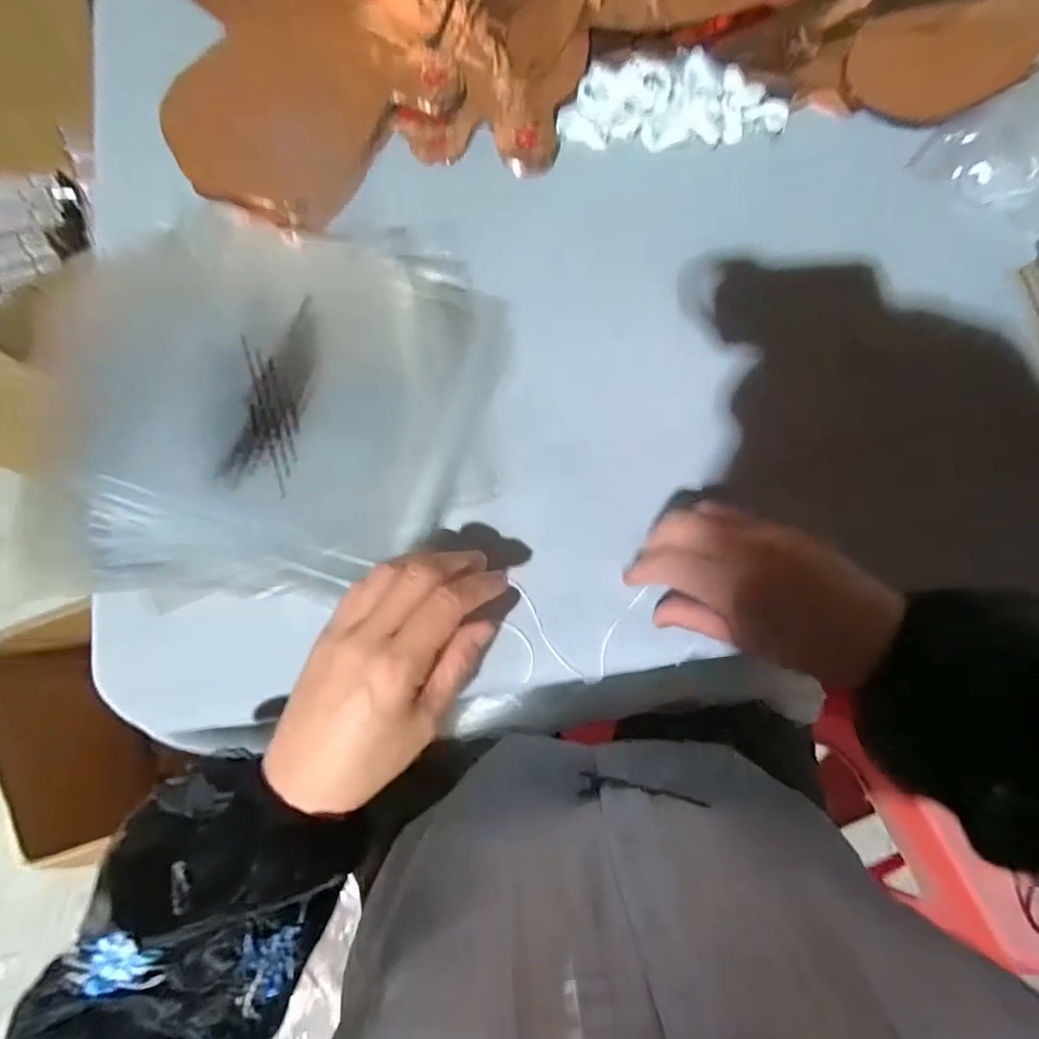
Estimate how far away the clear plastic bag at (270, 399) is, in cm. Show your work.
Opposite edges: (42, 353), (507, 353)
Actual span ≈ 29.8 cm
Span in the image = 507 - 42 = 465 px
Focal length ≈ 570 px
Depth = focal length × actual span / span in the image = 570 × 29.8 / 465 = 36.5 cm
